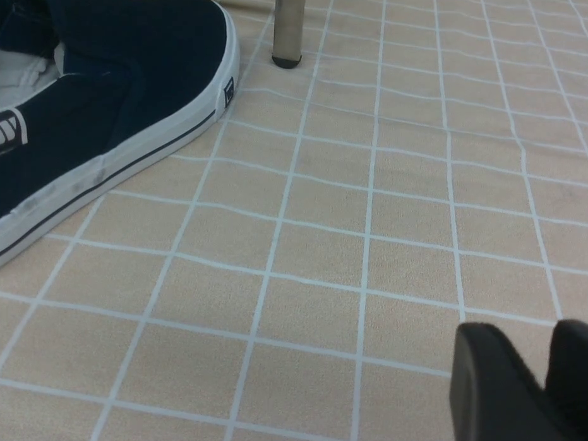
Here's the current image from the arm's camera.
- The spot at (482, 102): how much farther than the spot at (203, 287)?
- approx. 6.3 inches
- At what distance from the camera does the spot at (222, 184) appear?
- approx. 12.9 inches
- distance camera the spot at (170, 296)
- approx. 10.5 inches
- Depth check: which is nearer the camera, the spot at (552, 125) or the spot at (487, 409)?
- the spot at (487, 409)
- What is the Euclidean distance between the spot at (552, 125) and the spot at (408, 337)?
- approx. 9.4 inches
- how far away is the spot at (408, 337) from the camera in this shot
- approx. 10.5 inches
